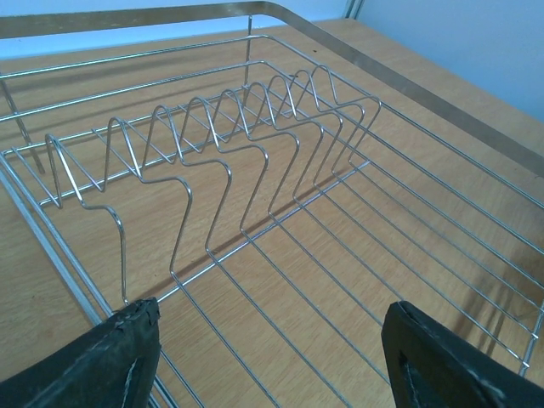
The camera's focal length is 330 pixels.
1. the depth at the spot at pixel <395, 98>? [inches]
21.1 inches
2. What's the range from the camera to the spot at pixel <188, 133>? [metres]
0.358 metres
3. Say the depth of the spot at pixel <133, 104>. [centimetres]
37.0 centimetres
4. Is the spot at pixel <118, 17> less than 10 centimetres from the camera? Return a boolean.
False
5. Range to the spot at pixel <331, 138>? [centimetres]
41.2 centimetres
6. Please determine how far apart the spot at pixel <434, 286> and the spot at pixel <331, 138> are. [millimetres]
206 millimetres
